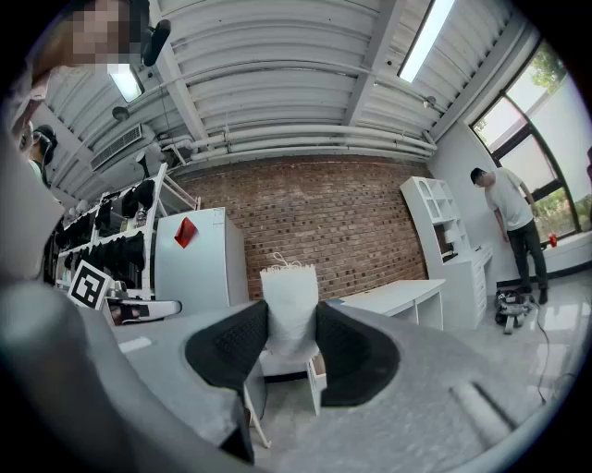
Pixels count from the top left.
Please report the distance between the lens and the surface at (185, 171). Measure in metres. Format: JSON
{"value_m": 1.587}
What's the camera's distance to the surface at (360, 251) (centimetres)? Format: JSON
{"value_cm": 143.0}
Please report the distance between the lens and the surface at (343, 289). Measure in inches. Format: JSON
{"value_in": 51.8}
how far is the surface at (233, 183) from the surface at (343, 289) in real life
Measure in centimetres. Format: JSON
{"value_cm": 173.0}
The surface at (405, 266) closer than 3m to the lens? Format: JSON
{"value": true}
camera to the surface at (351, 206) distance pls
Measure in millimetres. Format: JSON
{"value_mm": 1569}
